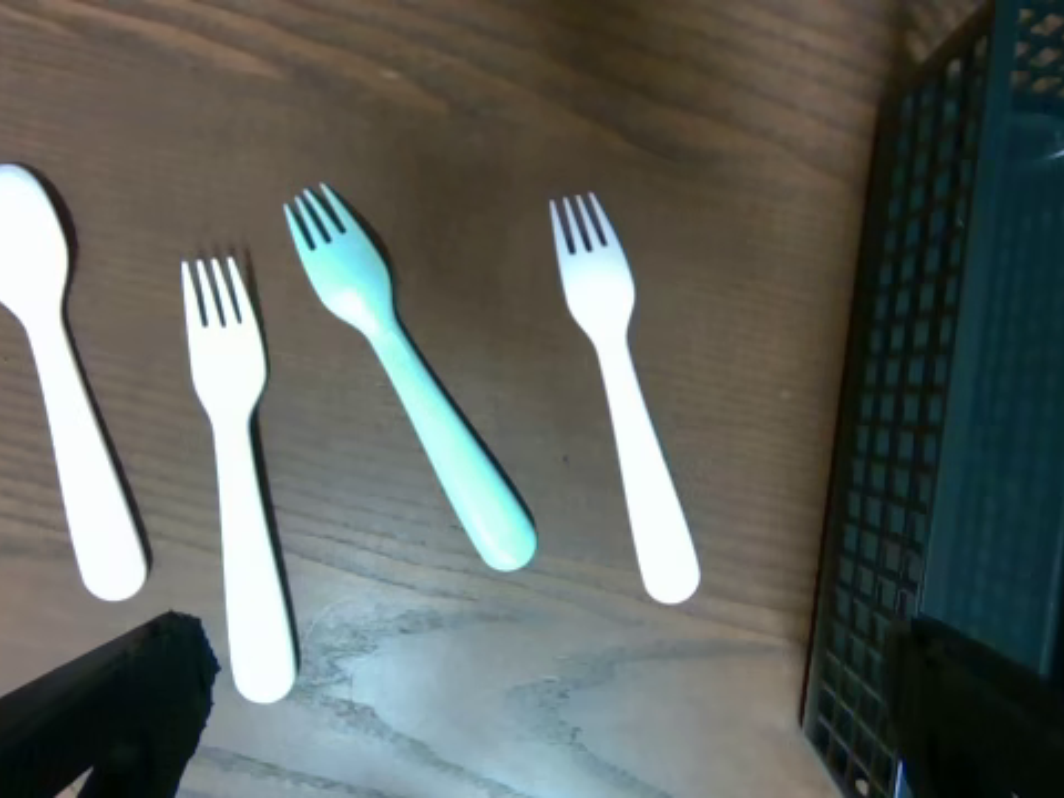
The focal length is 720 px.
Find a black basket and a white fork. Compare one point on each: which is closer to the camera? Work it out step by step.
Black basket: at (1034, 510), depth ~ 28.8 cm
White fork: at (227, 362), depth ~ 26.0 cm
Comparison: 26.0 < 28.8
Answer: white fork
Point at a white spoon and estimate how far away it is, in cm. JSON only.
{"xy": [9, 231], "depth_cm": 25.2}
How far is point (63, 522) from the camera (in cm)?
25.9
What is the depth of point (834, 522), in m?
0.28
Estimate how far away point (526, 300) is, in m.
0.27
